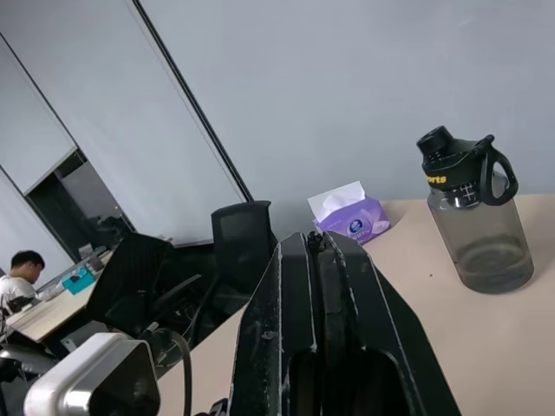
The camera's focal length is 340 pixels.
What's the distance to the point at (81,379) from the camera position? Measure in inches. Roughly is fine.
Around 5 in.
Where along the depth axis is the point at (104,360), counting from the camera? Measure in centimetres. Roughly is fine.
That's 15 cm.
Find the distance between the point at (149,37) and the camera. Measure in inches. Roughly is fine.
That's 49 in.
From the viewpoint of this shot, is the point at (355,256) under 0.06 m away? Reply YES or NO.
NO
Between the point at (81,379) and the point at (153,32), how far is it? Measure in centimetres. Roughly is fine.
That's roughly 133 cm.
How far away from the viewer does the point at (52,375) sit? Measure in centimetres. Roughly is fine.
Around 14 cm.
